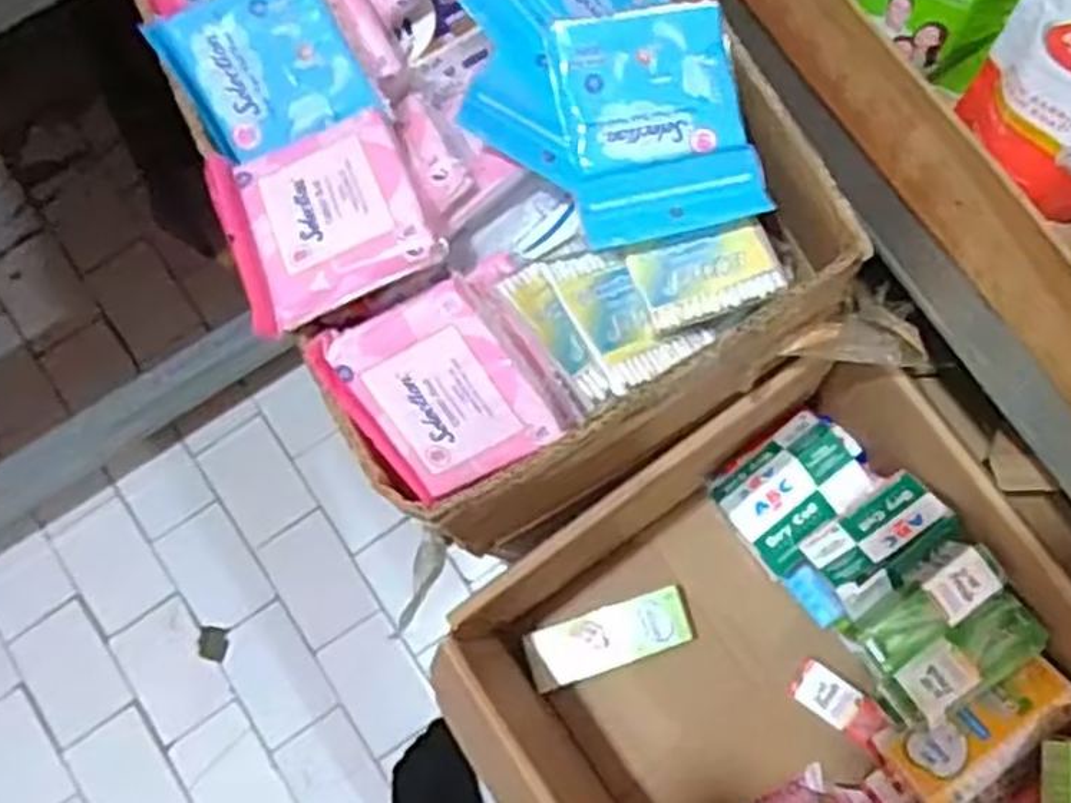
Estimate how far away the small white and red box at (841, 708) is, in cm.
72.0
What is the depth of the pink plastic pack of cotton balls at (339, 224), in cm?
47.3
